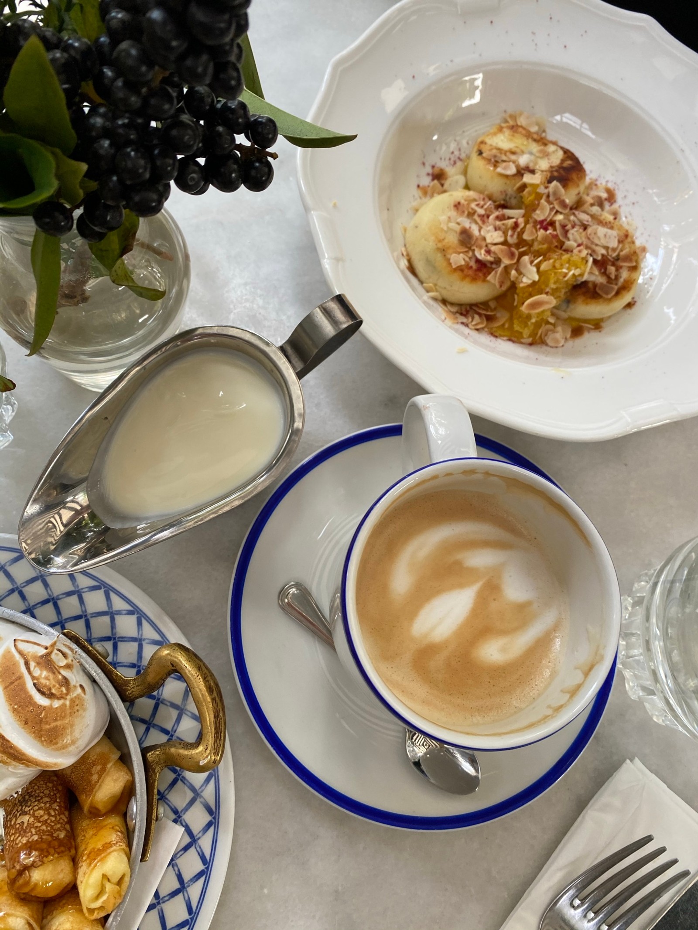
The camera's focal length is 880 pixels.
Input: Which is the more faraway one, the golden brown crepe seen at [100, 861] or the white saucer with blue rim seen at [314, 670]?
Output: white saucer with blue rim
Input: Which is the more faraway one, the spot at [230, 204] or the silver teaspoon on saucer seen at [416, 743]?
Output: spot at [230, 204]
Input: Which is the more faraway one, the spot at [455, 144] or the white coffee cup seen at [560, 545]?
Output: spot at [455, 144]
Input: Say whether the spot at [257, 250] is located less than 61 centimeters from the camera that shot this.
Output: yep
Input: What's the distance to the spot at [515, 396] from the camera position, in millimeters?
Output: 388
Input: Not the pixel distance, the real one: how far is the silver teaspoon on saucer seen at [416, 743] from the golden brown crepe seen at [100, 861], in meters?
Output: 0.132
